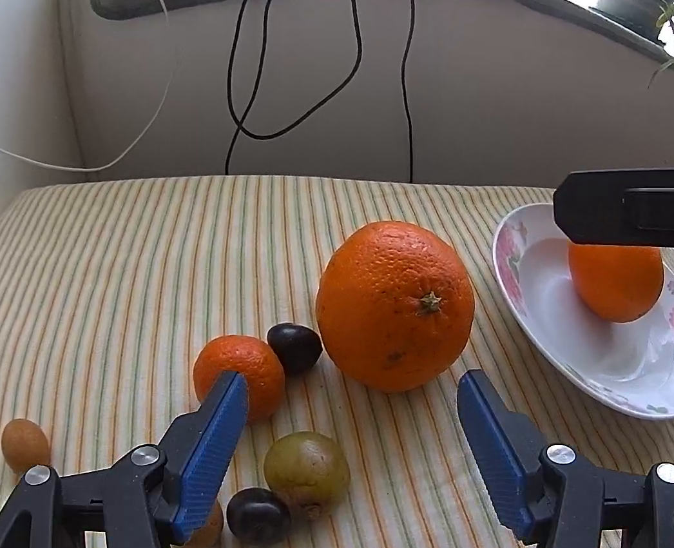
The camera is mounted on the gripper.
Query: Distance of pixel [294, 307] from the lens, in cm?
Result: 21.5 centimeters
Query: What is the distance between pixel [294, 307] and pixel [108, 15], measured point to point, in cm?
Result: 35.4 centimeters
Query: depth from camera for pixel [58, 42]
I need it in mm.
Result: 292 millimeters
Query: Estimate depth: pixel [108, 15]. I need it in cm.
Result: 28.5 centimeters
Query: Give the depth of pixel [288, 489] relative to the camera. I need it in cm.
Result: 12.8 centimeters
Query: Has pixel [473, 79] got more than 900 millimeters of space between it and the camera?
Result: Nope
